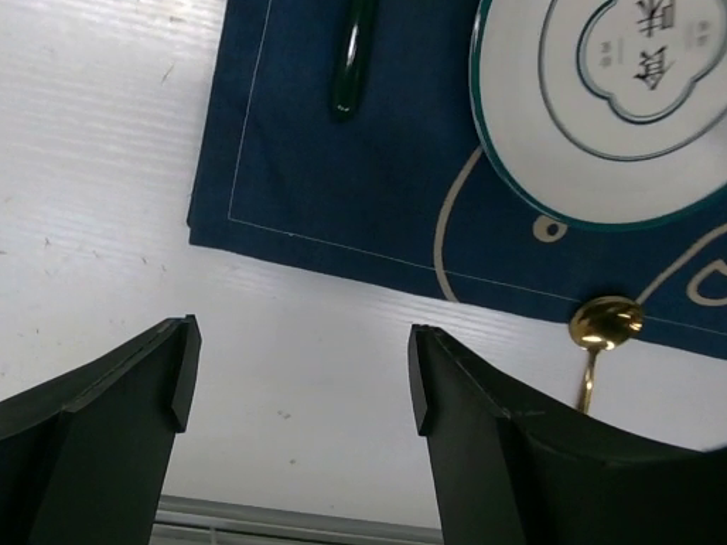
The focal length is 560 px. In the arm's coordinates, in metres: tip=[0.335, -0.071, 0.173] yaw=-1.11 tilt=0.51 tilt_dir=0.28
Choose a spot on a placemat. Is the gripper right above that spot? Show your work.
Placemat: pixel (386, 197)
Going straight down, the gripper lands at: (283, 195)
Error right in the image ≈ 0.054 m
Error up in the image ≈ -0.002 m
Image right, in the arm's axes = (cos(yaw), sin(yaw)) = (cos(-1.11), sin(-1.11)) = (0.445, -0.896)
Image up, in the arm's axes = (-sin(yaw), cos(yaw)) = (0.896, 0.445)
Move = error right * image right + error up * image up = 0.054 * (0.445, -0.896) + (-0.002) * (0.896, 0.445) = (0.022, -0.049) m
Goal = tip + move = (0.335, -0.071) + (0.022, -0.049) = (0.357, -0.120) m
Length of the move = sqrt(0.022^2 + (-0.049)^2) = 0.054 m
Lined up (within 0.02 m)? 0.054 >= 0.02, so no
